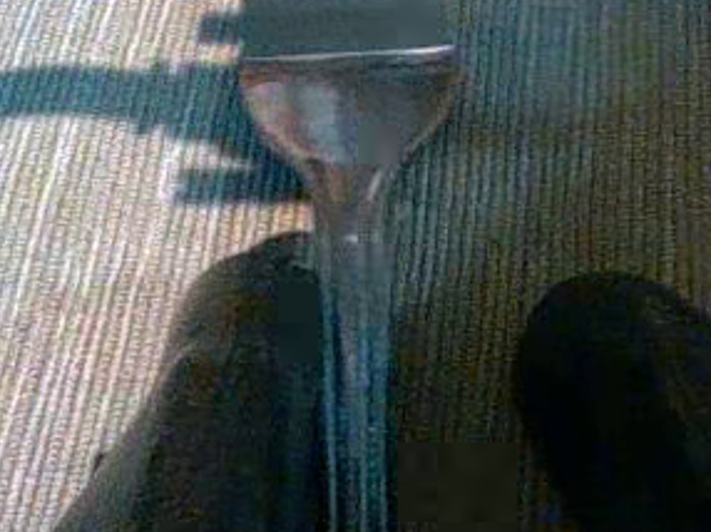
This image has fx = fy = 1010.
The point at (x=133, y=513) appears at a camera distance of 0.068m.
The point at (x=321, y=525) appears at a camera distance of 0.098m.
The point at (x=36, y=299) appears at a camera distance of 0.106m.
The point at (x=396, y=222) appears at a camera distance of 0.111m.
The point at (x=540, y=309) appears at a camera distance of 0.103m.
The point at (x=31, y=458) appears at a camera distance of 0.099m.
